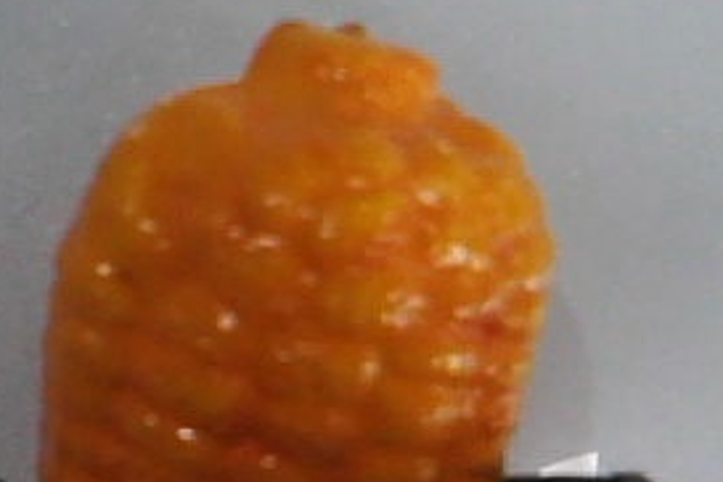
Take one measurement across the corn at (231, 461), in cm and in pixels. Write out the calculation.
Physical size ~ 3.6 cm
Edges: (43, 454), (499, 473)
Size in pixels = sqrt((499 - 43)**2 + (473 - 454)**2) = 456 px
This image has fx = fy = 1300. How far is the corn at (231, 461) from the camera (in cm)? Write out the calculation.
Depth = focal length * physical size / size in pixels = 1300 * 3.6 / 456 = 10.3 cm
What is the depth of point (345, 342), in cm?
9.4
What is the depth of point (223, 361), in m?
0.095
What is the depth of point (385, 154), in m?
0.098
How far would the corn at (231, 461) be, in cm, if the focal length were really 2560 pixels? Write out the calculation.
Depth = focal length * physical size / size in pixels = 2560 * 3.6 / 456 = 20.2 cm
